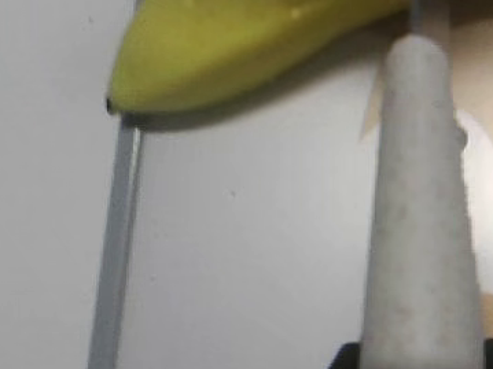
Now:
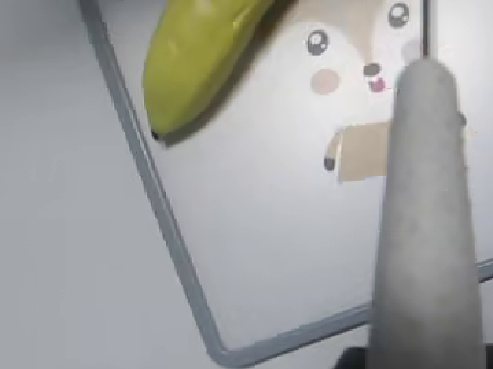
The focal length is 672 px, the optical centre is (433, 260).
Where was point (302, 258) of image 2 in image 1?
out of view
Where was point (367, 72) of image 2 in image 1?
out of view
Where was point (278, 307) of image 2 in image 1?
out of view
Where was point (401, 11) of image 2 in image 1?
out of view
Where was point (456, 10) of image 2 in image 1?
out of view
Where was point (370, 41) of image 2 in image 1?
out of view
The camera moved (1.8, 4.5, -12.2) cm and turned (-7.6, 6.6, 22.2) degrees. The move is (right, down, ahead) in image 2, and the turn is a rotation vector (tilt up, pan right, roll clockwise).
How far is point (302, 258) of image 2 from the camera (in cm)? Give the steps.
Match in image 1: out of view, so can't triangulate
Depth by eye ~ 30.6 cm
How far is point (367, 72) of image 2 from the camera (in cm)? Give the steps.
Match in image 1: out of view, so can't triangulate
Depth by eye ~ 29.9 cm
